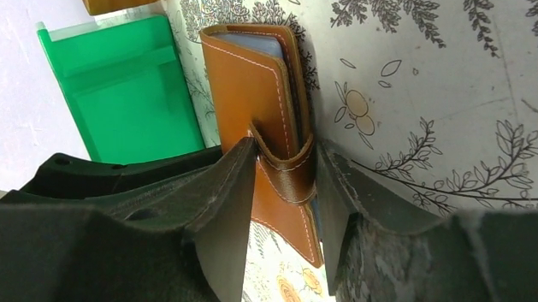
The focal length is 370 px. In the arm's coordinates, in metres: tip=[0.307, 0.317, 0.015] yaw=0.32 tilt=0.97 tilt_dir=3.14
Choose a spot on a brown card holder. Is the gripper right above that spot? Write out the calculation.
Brown card holder: at (257, 79)
Going straight down, the gripper lands at: (285, 146)
Error right in the picture ~ -0.014 m
Error up in the picture ~ 0.026 m
Picture right, in the arm's axes = (cos(yaw), sin(yaw)) = (cos(0.32), sin(0.32)) = (0.949, 0.315)
Picture up, in the arm's axes = (-sin(yaw), cos(yaw)) = (-0.315, 0.949)
Move = error right * picture right + error up * picture up = -0.014 * (0.949, 0.315) + 0.026 * (-0.315, 0.949) = (-0.021, 0.020) m
Goal = tip + move = (0.307, 0.317) + (-0.021, 0.020) = (0.286, 0.337) m
Distance to move = sqrt((-0.021)**2 + 0.020**2) = 0.029 m
Lined up (within 0.02 m)? 0.029 >= 0.02, so no
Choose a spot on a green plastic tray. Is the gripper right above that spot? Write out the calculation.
Green plastic tray: at (114, 62)
Going straight down, the gripper lands at: (285, 146)
Error right in the picture ~ -0.144 m
Error up in the picture ~ -0.015 m (as if seen from straight overhead; perspective puts the point's pixel above the landing spot)
Picture right, in the arm's axes = (cos(yaw), sin(yaw)) = (cos(0.32), sin(0.32)) = (0.949, 0.315)
Picture up, in the arm's axes = (-sin(yaw), cos(yaw)) = (-0.315, 0.949)
Move = error right * picture right + error up * picture up = -0.144 * (0.949, 0.315) + (-0.015) * (-0.315, 0.949) = (-0.132, -0.060) m
Goal = tip + move = (0.307, 0.317) + (-0.132, -0.060) = (0.175, 0.257) m
Distance to move = sqrt((-0.132)**2 + (-0.060)**2) = 0.145 m
Lined up (within 0.02 m)? 0.145 >= 0.02, so no
